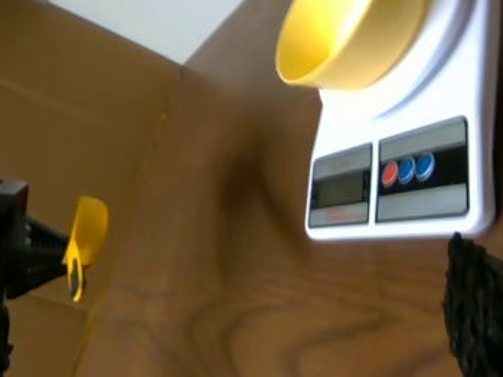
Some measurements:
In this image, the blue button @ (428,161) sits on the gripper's right.
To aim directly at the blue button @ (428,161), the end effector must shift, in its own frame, down.
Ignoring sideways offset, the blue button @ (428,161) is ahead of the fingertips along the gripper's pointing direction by 0.17 m.
